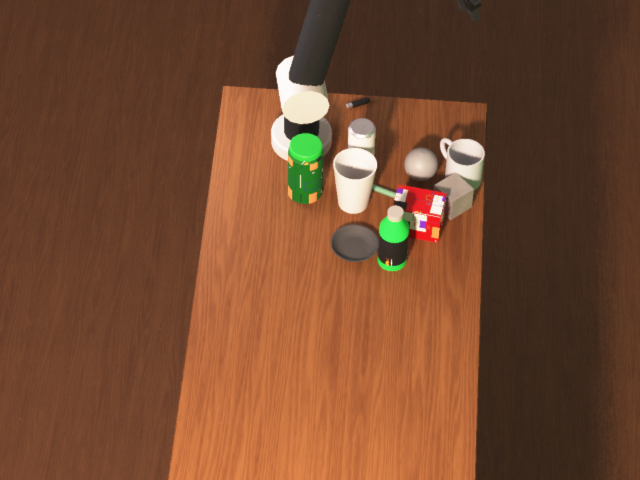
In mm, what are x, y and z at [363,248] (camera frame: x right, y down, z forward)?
(84, 16, 4165)

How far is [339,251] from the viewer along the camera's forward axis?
4157 mm

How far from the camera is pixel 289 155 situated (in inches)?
163.69

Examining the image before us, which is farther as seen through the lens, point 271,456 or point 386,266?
point 386,266

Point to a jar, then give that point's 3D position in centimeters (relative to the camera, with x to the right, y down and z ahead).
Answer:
(305,168), at (-2.8, -13.8, 415.2)

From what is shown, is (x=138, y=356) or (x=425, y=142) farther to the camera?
(x=138, y=356)

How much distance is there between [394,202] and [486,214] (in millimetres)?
1072

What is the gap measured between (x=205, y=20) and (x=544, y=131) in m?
0.938

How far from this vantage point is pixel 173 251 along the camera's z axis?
200.42 inches

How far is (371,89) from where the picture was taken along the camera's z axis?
544.5cm

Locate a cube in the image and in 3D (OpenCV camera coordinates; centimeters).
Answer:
(455, 195), at (26.4, -8.7, 419.0)

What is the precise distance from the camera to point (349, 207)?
4.210m

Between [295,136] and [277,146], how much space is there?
0.141 meters

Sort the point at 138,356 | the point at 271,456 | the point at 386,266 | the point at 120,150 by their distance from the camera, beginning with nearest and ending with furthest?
the point at 271,456
the point at 386,266
the point at 138,356
the point at 120,150

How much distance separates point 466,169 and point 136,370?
1.051 m

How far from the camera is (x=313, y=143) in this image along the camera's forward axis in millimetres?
4154

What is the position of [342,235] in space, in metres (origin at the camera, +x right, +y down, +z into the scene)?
(0.044, -0.009, 4.180)

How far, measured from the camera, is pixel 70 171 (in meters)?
5.246

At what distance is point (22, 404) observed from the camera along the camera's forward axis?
4798 mm
